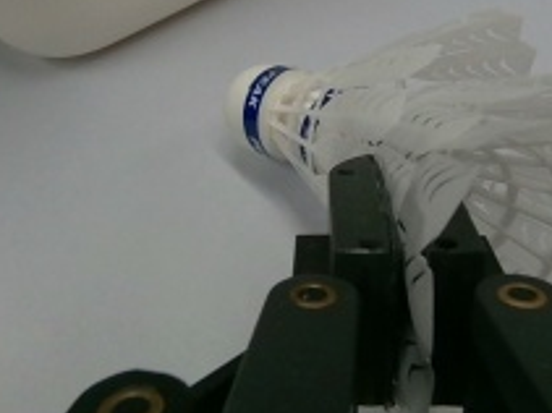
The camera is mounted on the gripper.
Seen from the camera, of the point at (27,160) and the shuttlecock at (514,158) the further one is the point at (27,160).
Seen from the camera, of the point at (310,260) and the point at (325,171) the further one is the point at (325,171).
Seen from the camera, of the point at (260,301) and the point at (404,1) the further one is the point at (404,1).
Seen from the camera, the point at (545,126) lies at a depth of 13.0 cm.
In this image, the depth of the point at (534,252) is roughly 12.0 cm.
